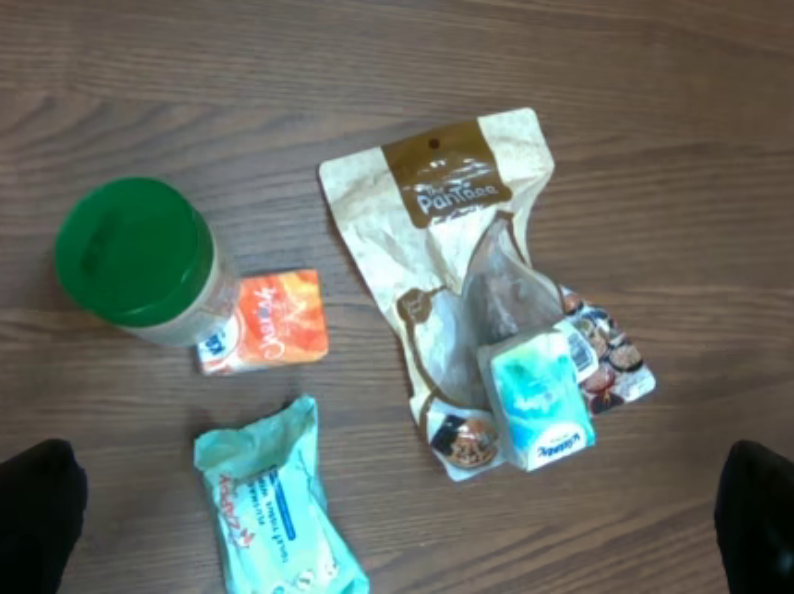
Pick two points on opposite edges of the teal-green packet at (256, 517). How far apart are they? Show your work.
Physical span ≈ 5.9 cm
Edges: (219, 528), (324, 498)
Span in pixels = √((324 − 219)² + (528 − 498)²) = 109 px
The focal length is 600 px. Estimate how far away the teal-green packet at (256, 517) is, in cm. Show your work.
Depth = focal length × physical span ÷ span in pixels = 600 × 5.9 ÷ 109 = 32.5 cm
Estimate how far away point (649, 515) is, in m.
0.44
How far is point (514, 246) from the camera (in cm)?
41.4
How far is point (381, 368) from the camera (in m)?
0.39
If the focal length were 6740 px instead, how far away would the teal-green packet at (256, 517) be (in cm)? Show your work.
Depth = focal length × physical span ÷ span in pixels = 6740 × 5.9 ÷ 109 = 364.8 cm
